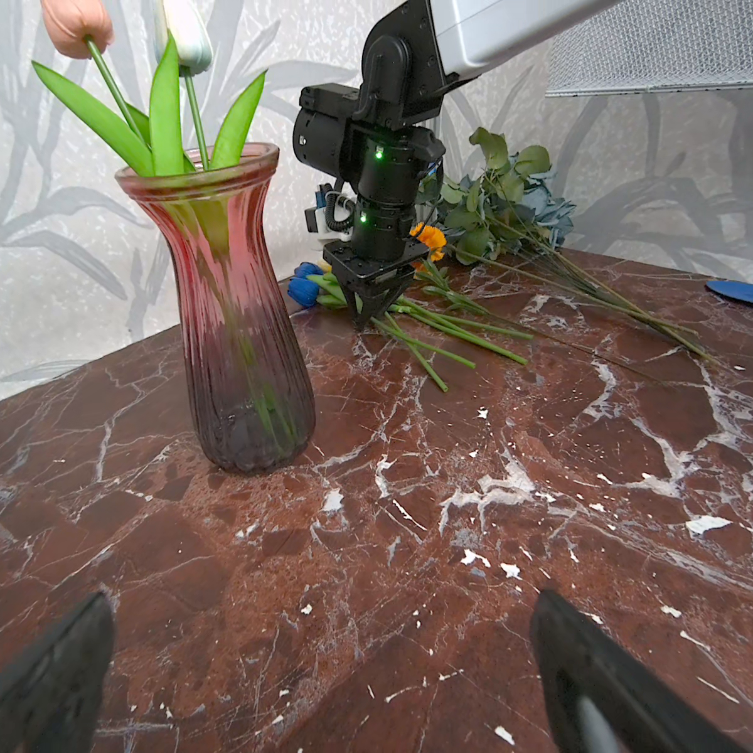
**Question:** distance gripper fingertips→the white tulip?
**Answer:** About 12.2 inches

